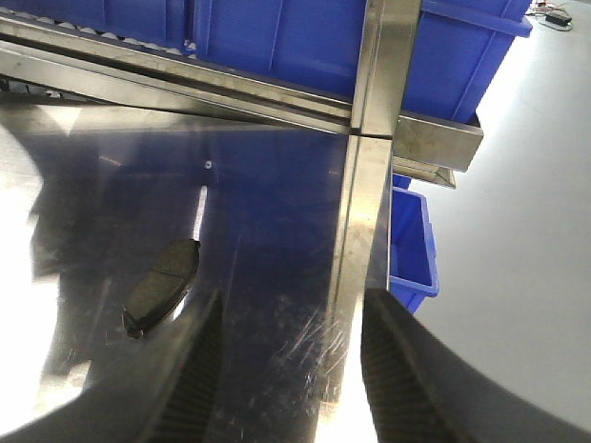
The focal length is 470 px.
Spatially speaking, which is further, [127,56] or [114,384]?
[127,56]

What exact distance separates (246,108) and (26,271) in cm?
37.6

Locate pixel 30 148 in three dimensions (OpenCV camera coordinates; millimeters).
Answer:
(-334, -93, 592)

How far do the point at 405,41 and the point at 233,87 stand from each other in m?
0.262

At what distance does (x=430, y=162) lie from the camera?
0.732m

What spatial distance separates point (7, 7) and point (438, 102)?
0.719 m

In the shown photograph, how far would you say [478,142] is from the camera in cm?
69.9

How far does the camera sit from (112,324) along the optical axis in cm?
39.2

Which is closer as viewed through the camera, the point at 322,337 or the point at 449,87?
the point at 322,337

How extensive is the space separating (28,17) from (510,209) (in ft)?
5.500

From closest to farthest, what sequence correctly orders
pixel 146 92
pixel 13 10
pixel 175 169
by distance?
pixel 175 169
pixel 146 92
pixel 13 10

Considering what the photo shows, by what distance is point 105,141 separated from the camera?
2.016 feet

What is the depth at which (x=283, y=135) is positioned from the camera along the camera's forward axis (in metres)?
0.656

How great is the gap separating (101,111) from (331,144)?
33.4 cm

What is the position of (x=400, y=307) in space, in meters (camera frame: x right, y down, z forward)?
(0.024, 0.019, 0.107)

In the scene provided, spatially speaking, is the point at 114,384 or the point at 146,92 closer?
the point at 114,384

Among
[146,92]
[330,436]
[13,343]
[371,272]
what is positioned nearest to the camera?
[330,436]

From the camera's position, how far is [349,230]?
0.498m

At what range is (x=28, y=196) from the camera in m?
0.516

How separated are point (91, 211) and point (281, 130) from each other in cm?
28.6

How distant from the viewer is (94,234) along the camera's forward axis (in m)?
0.474

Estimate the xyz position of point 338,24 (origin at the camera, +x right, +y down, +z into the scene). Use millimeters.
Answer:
(62, -283, 669)

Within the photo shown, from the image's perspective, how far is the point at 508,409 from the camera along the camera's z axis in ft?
0.232
